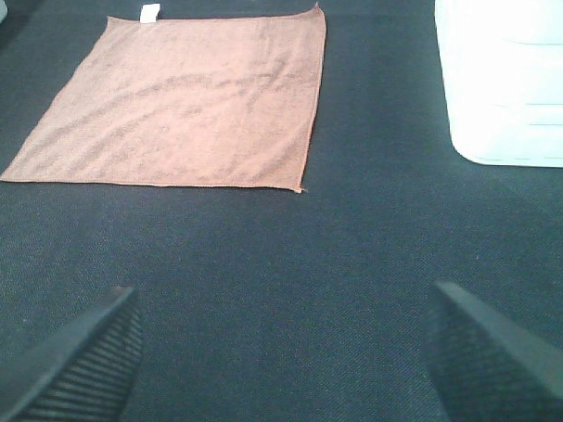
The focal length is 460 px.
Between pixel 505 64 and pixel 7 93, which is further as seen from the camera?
pixel 7 93

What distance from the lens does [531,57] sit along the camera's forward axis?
0.37 metres

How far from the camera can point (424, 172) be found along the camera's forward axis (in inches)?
18.46

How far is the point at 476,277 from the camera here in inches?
15.50

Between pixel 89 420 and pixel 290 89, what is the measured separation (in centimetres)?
50.9

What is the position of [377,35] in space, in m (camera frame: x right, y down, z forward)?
(0.129, -0.234, 0.617)

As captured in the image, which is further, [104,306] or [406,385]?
[406,385]

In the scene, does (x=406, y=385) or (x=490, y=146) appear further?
(x=490, y=146)

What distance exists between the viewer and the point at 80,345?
0.09 meters

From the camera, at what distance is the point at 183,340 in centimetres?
37.8

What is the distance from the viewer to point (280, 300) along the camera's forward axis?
394mm

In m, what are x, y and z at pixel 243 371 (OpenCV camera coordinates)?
(-0.029, 0.123, 0.360)

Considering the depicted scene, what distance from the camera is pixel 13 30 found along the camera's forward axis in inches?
27.21

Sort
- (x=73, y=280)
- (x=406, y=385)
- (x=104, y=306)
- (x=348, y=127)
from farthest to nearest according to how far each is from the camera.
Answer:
(x=348, y=127) > (x=73, y=280) > (x=406, y=385) > (x=104, y=306)

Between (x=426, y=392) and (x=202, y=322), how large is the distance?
0.589 ft

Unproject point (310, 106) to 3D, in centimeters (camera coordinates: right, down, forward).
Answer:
(3.4, -12.3, 54.1)

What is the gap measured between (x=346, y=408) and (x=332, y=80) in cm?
37.9

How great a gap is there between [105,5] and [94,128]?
288mm

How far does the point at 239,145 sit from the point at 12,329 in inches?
10.78

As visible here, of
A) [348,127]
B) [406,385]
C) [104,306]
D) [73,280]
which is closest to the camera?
[104,306]

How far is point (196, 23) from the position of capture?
667 mm

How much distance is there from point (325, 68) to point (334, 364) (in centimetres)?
37.3

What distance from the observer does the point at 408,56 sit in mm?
585
